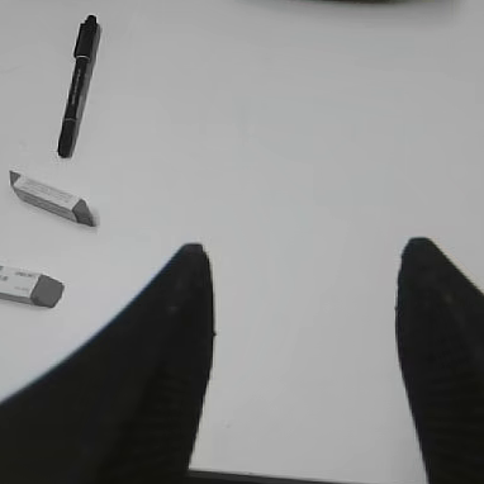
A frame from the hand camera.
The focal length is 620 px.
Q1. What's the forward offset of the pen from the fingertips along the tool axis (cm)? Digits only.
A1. 37.1

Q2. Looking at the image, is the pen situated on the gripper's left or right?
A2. left

